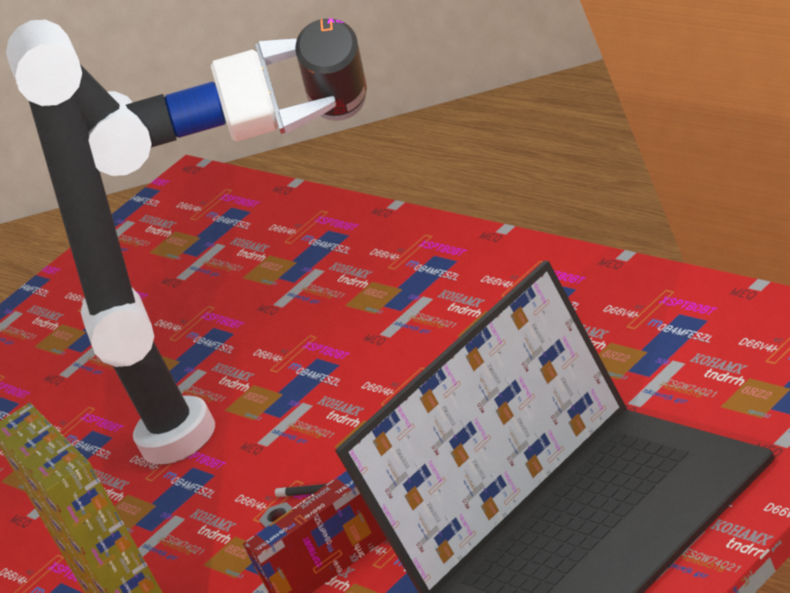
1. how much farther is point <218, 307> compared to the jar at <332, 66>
0.48 m
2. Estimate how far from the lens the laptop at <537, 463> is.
2.97 m
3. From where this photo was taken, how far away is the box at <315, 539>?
2.99 m
